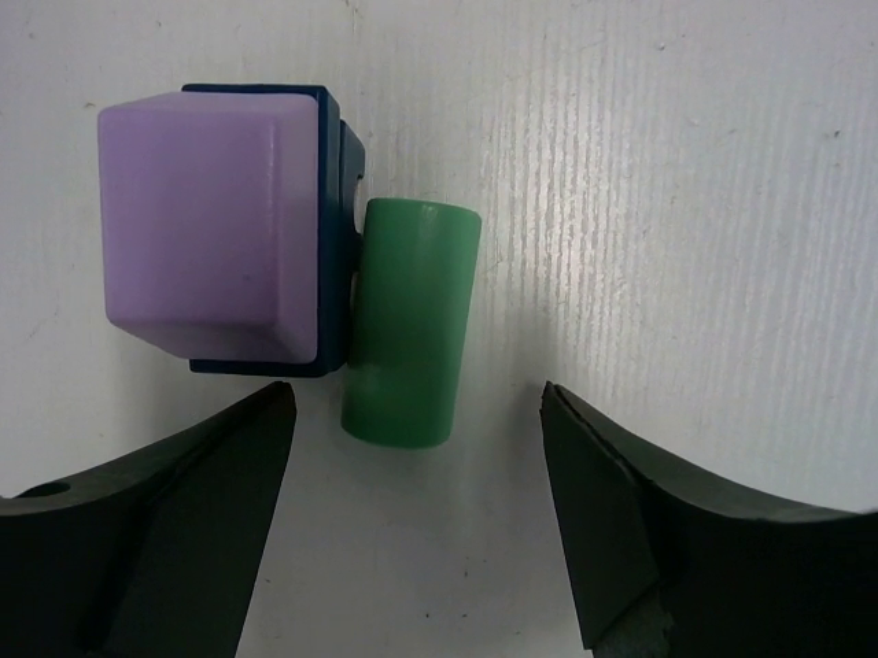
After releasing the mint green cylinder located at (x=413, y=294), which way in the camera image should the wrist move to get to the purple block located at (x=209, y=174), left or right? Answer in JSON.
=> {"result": "left"}
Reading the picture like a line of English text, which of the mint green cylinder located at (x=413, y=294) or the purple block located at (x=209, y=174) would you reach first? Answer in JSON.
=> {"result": "the purple block"}
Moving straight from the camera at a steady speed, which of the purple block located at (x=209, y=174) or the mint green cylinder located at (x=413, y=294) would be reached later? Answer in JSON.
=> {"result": "the mint green cylinder"}
